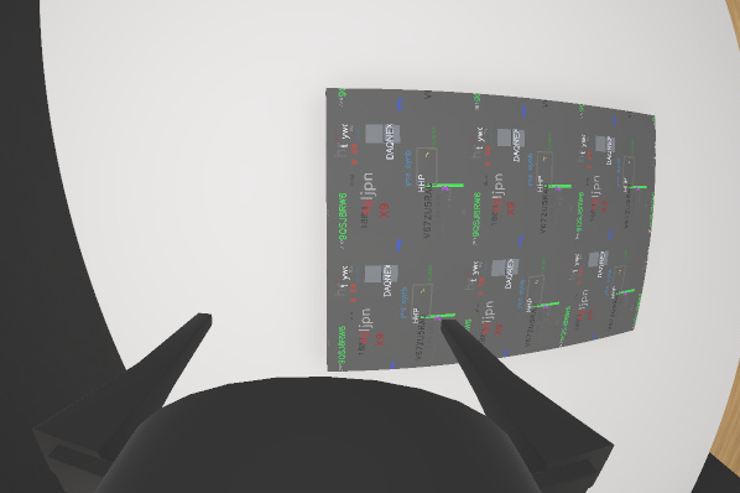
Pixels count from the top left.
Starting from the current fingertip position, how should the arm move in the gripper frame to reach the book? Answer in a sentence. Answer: The end effector reaches the book with its fingertips after moving 3.1 inches right, 1.5 inches up and 1.3 inches forward.
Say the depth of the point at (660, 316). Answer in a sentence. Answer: The distance from the camera to the point at (660, 316) is 8.0 inches.
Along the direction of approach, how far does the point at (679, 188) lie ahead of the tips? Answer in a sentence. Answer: Depth-wise, along the approach, the point at (679, 188) lies in front of the fingers by 1.9 inches.
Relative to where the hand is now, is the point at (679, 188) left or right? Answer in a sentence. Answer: Compared with the jaws, the point at (679, 188) is off to the right.
